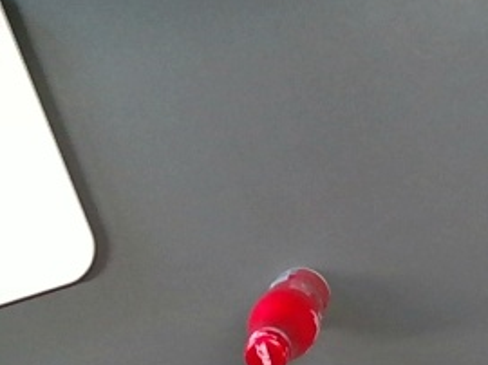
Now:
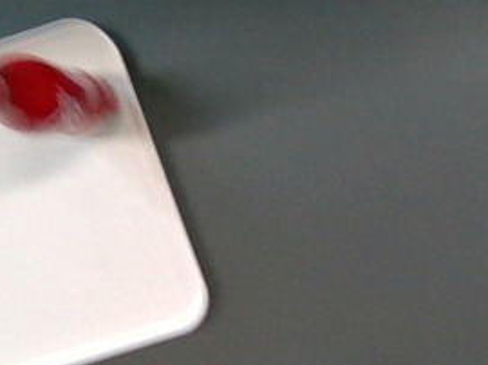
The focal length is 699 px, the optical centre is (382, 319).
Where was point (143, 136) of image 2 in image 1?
[24, 82]
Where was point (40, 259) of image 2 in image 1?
out of view
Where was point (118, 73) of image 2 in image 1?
out of view
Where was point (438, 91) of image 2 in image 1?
[323, 35]
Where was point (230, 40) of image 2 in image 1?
out of view
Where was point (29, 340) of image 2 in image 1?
out of view
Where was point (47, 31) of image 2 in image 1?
out of view
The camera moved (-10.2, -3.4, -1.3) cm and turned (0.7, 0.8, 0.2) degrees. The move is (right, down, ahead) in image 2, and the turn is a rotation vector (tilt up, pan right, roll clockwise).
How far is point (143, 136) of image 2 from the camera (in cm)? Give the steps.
Same point in image 1: (24, 82)
Lens distortion: small
Corrected for the turn = (24, 82) rotated by (-0.7, -0.8, -0.2) degrees = (12, 91)
Disparity in x = 12 − 143 = -131 px
Pixels from centre = 12 − 382 = -370 px
Depth = (focal length × move right − pixels from centre × move ahead) / disparity = (699 × (-10.2) − (-370) × (-1.3)) / (-131) = (-7129.8 − 481) / (-131) = -7610.8 / (-131) = 58.1 cm
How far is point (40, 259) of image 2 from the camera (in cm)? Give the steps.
Same point in image 1: out of view, so can't triangulate
Depth ≈ 59.2 cm
